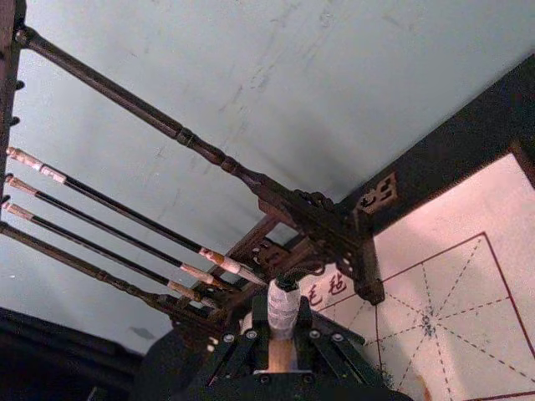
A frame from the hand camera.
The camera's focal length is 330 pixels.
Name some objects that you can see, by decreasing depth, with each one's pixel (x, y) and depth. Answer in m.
- black calligraphy brush: [231, 266], 0.329 m
- white calligraphy felt mat: [456, 320], 0.210 m

